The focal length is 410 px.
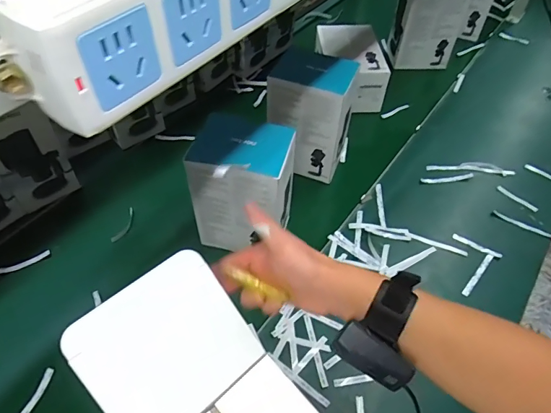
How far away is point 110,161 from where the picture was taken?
0.963m

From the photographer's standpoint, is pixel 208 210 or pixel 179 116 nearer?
pixel 208 210

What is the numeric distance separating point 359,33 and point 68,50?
1.039 m

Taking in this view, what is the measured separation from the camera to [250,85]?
1114mm

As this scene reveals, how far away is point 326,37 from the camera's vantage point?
106.8 centimetres

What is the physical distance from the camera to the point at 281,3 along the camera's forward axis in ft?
0.772

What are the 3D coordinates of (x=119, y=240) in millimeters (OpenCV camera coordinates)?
(-303, 67, 797)

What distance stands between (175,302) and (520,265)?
0.641m

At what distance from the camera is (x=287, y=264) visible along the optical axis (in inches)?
15.60

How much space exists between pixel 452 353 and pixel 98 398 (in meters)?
0.315

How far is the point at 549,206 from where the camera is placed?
32.97 inches

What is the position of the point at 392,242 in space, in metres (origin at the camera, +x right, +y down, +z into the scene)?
(0.226, 0.069, 0.791)

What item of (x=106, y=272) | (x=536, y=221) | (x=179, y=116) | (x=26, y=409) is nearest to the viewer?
(x=26, y=409)

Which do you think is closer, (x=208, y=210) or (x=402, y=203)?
(x=208, y=210)

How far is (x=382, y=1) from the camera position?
1.710m

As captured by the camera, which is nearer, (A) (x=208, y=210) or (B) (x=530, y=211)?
(A) (x=208, y=210)

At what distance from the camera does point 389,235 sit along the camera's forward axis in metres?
0.796

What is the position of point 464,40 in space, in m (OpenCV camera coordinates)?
(0.564, -0.494, 1.222)

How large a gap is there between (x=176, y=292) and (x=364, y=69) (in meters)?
0.768

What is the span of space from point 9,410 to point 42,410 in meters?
0.048

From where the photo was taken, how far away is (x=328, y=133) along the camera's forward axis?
79.1 centimetres

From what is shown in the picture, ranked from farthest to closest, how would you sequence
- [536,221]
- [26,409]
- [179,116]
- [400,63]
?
[400,63], [179,116], [536,221], [26,409]

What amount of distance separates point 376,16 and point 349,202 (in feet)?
3.371
